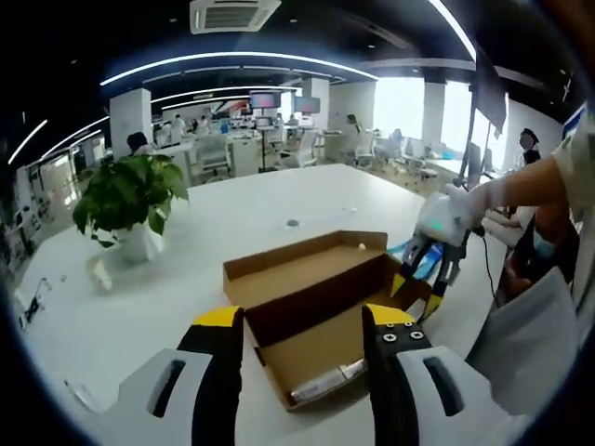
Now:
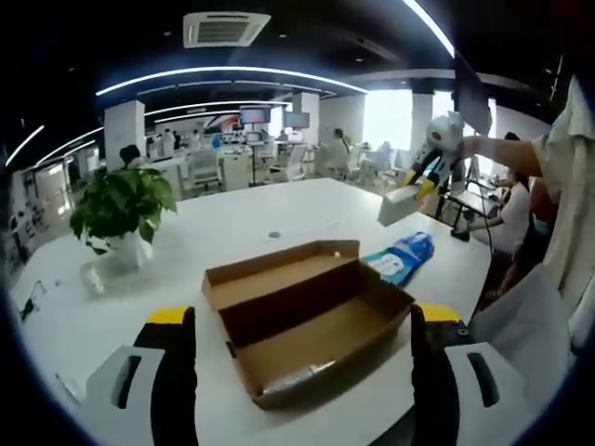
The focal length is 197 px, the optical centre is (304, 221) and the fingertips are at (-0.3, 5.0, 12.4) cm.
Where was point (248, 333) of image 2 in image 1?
[272, 331]
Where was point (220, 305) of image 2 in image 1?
[242, 300]
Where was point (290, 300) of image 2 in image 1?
[318, 296]
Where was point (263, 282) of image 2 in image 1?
[286, 276]
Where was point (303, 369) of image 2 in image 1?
[333, 370]
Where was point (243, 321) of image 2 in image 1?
[267, 319]
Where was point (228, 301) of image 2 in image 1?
[250, 297]
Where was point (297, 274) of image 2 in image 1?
[324, 268]
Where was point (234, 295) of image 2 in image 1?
[256, 289]
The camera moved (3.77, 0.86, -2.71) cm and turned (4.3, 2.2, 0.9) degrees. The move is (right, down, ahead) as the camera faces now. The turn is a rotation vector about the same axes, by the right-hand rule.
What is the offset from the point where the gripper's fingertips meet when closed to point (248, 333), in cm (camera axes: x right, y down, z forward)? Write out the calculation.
Same point in image 1: (272, 331)
Lens distortion: too large to triangulate
Depth ≈ 29.5 cm
Right of the camera ≈ -9.9 cm
Down from the camera ≈ 19.6 cm
From the fingertips = (right, down, depth) − fingertips = (-9.9, 19.6, 29.5) − (-0.3, 5.0, 12.4) = (-9.6, 14.6, 17.1) cm
Between the fingers? no
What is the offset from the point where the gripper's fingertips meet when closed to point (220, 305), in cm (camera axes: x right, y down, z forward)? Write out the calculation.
Same point in image 1: (242, 300)
Lens distortion: too large to triangulate
Depth ≈ 27.0 cm
Right of the camera ≈ -13.3 cm
Down from the camera ≈ 13.2 cm
From the fingertips = (right, down, depth) − fingertips = (-13.3, 13.2, 27.0) − (-0.3, 5.0, 12.4) = (-13.0, 8.2, 14.6) cm
Between the fingers? no
